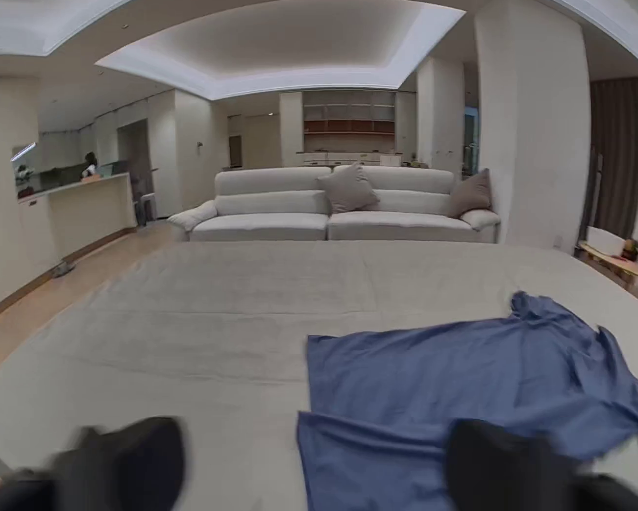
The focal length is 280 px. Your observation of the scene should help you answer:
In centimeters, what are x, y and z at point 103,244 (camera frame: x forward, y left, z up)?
(332.3, 316.5, 26.9)

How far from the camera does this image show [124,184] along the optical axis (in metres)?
3.619

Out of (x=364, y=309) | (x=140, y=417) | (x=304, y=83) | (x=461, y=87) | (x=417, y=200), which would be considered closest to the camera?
(x=140, y=417)

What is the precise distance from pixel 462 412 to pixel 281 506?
0.906ft

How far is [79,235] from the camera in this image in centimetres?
282.3

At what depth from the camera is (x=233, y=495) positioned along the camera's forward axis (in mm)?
220

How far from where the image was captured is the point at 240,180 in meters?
2.634

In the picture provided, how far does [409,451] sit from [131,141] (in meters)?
6.507

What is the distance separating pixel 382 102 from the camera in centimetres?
522.5

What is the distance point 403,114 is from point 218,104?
418.4 cm

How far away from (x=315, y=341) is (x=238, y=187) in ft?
7.995

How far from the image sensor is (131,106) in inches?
161.06

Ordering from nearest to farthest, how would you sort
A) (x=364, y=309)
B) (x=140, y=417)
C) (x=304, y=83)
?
(x=140, y=417)
(x=364, y=309)
(x=304, y=83)

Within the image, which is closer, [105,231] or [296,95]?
[105,231]

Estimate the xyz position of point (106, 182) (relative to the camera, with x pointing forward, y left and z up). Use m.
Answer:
(3.269, 3.104, 1.192)

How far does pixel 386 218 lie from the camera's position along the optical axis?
83.42 inches

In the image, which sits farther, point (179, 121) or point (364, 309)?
point (179, 121)

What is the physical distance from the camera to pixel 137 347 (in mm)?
474

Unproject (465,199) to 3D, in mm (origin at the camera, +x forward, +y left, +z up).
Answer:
(2046, -1181, 479)

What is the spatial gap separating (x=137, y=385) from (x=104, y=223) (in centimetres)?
419.3

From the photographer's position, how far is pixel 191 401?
35.4cm

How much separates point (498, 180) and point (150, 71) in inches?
179.29
